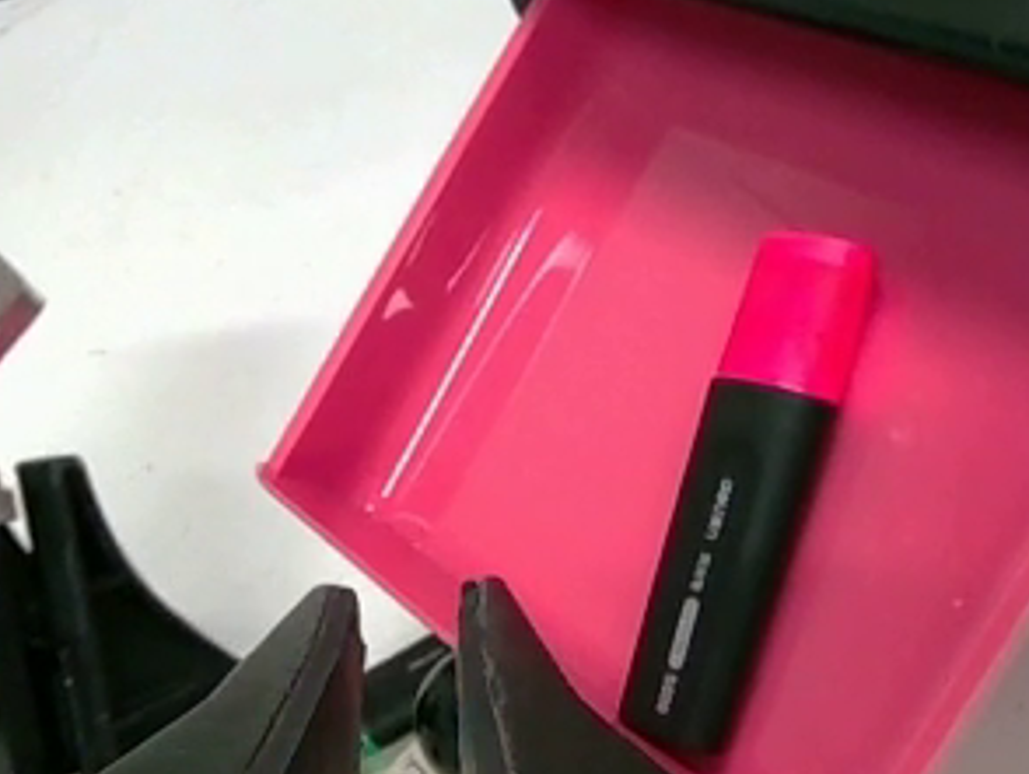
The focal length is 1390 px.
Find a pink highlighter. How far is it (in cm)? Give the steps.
Position in the image: (806, 306)
Edges: (682, 471), (806, 510)
Size in the image = sqrt((806 - 682)**2 + (510 - 471)**2) = 130 px
Actual size ~ 2.6 cm
Distance from the camera = focal length * actual size / size in the image = 1390 * 2.6 / 130 = 27.8 cm
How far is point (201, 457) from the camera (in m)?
0.541
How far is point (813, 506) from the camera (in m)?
0.271
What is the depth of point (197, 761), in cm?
9.5
